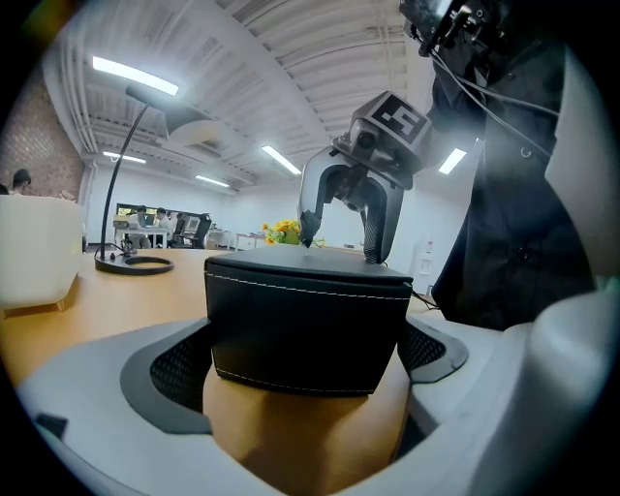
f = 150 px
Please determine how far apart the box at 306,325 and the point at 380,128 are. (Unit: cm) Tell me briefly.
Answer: About 16.6 cm.
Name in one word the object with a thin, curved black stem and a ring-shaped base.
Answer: Lamp
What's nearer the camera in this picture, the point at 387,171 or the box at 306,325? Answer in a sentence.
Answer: The box at 306,325 is nearer the lens.
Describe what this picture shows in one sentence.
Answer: A gripper holds a black box with white stitching over a wooden table while a second robotic gripper reaches down to its top, in a bright office with people in the background.
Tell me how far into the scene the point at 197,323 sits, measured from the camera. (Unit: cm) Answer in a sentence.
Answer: It's roughly 8.0 cm from the lens.
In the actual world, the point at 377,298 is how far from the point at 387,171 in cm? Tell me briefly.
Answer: Approximately 11.7 cm.
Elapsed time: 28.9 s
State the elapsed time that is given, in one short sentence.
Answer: The elapsed time is 28.9 s.
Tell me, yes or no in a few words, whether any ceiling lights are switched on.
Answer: Yes, several are on.
